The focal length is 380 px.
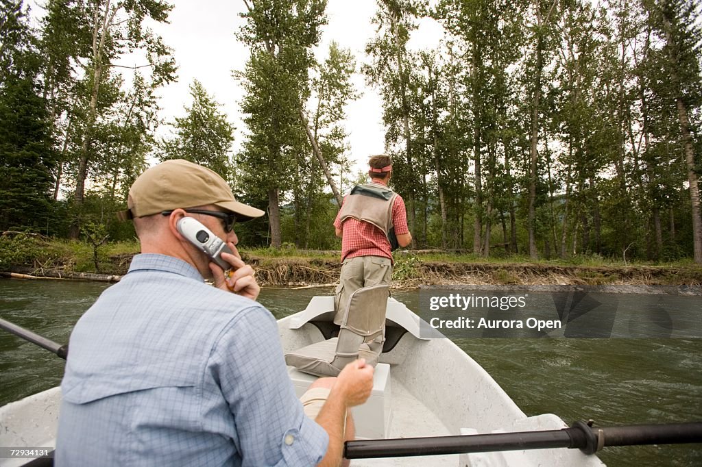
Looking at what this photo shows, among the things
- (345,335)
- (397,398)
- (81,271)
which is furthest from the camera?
(81,271)

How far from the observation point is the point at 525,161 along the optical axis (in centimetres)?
1805

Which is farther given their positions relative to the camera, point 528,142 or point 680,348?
point 528,142

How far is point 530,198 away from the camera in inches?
640

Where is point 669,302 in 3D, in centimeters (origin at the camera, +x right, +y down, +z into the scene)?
(965, 209, 1148)

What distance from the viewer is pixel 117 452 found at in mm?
691

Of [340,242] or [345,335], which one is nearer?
[345,335]

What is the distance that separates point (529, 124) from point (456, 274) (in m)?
8.27

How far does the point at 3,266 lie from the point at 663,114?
25681 mm

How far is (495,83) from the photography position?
52.4 feet

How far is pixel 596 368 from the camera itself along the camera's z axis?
527 centimetres

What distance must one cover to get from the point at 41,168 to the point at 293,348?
19.4 meters

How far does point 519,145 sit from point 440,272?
7710 mm

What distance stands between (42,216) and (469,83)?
19370mm

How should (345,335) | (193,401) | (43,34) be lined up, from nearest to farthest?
(193,401), (345,335), (43,34)

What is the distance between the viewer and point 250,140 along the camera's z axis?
1703 cm

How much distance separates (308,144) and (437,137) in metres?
6.60

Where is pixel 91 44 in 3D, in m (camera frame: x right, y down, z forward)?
(-12.18, -8.90, 17.80)

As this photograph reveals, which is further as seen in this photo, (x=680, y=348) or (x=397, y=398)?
(x=680, y=348)

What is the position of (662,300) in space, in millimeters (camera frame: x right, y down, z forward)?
(9651, 2092, 11742)

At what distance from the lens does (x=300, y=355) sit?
237cm

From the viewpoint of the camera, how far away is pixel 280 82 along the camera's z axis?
14945mm

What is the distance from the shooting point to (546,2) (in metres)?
15.1
